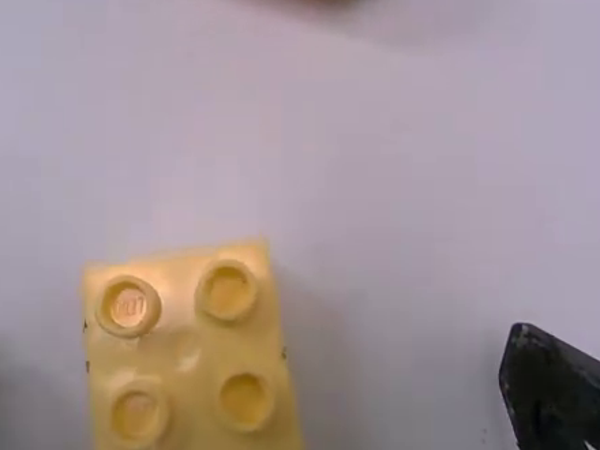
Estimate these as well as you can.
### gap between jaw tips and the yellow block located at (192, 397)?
15 mm.

